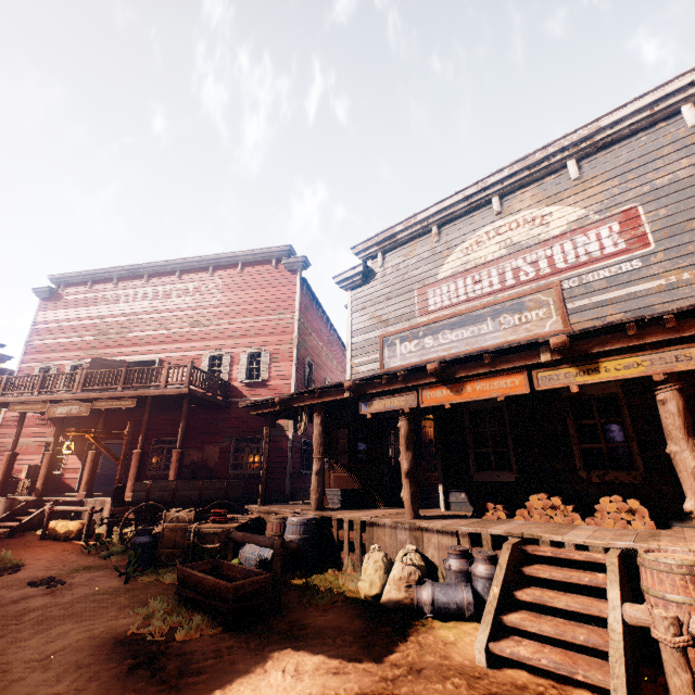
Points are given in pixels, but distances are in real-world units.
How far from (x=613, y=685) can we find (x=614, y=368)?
3.49 meters

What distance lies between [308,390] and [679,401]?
256 inches

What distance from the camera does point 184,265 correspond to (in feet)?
62.3

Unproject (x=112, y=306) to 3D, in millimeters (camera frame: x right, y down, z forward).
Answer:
(-13034, -2258, 19266)

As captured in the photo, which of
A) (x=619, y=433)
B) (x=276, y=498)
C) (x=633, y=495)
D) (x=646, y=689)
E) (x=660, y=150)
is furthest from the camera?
(x=276, y=498)

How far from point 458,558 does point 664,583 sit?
2.37 meters

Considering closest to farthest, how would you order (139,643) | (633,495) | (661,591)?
(661,591) → (139,643) → (633,495)

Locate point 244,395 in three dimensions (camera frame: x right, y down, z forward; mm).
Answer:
(-4709, 2217, 15945)

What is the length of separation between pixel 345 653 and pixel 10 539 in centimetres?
1231

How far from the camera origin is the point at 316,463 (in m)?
8.16

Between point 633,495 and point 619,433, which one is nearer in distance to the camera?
point 633,495

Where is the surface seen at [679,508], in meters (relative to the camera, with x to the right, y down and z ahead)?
(5.15, 2.51, 5.40)

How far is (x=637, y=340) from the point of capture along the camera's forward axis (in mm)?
4613

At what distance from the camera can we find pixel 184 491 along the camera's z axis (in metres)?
9.39

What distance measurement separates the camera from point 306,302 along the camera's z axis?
18391 millimetres

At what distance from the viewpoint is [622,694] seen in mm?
2809

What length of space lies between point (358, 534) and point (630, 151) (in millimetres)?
9523

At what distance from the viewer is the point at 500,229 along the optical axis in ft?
28.2

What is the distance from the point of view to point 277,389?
1574 centimetres

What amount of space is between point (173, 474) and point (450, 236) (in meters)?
12.1

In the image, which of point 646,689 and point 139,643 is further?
point 139,643

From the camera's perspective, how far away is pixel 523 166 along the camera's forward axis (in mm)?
8289

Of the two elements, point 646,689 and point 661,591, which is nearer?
point 646,689
